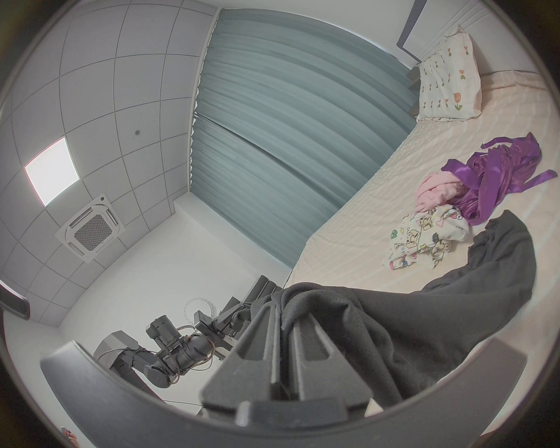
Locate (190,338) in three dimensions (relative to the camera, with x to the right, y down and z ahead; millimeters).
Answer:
(-188, 241, 243)

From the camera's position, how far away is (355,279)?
1.836ft

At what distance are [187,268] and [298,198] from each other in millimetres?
2376

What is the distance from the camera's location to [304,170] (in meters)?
1.74

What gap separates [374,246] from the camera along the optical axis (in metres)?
0.58

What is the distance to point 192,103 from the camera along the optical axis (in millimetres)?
1704

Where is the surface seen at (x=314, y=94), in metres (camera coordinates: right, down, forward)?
(0.345, -1.269, 1.175)

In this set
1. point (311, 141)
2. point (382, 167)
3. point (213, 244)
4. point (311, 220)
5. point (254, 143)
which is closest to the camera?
point (382, 167)

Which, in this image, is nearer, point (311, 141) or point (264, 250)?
point (311, 141)

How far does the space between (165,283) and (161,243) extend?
81.7cm

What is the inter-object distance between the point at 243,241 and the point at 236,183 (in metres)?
1.18

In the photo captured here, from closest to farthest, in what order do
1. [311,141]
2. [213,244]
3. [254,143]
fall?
[311,141] → [254,143] → [213,244]

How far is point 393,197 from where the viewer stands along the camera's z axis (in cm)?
64.4

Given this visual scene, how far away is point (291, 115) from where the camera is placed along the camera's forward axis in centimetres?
140.0

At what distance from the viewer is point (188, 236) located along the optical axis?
2856mm

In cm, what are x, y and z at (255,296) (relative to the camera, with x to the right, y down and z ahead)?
(-41.4, 124.8, 245.9)

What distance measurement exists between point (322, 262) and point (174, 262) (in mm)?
2778

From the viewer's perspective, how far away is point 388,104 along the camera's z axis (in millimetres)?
951

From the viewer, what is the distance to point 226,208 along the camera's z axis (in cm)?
285.1

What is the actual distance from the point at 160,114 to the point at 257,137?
4.655 ft

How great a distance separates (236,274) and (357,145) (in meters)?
2.84

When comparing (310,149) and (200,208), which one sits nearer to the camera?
(310,149)
